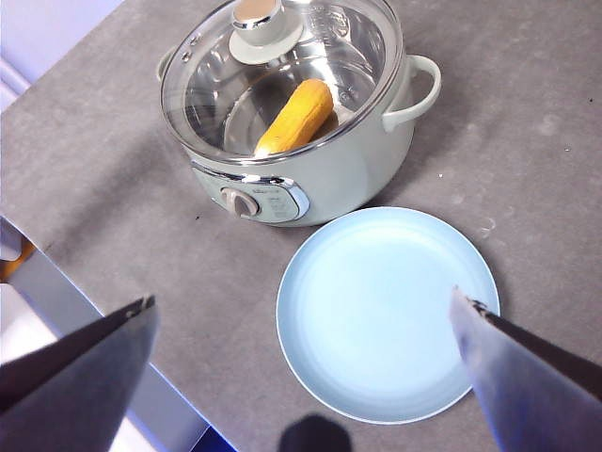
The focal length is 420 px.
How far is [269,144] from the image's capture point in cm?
43.4

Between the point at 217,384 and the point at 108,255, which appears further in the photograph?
the point at 108,255

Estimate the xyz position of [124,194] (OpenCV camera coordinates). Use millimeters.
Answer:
(-245, -40, 568)

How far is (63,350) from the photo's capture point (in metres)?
0.079

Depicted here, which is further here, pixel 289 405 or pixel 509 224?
pixel 509 224

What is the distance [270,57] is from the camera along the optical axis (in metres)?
0.371

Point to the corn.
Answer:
[294,117]

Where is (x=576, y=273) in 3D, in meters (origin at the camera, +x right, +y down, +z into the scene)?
(0.237, 0.043, 0.378)

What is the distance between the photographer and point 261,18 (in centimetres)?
35.4

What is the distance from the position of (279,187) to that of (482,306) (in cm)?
28.6

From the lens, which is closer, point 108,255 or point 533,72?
point 533,72

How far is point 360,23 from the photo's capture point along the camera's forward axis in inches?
17.11

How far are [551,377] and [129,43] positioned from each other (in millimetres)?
816

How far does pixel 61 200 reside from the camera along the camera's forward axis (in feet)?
1.950

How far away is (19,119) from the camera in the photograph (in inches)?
28.02

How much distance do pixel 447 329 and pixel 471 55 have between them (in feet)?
1.126

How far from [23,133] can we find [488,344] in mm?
801

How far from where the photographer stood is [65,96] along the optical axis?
708mm
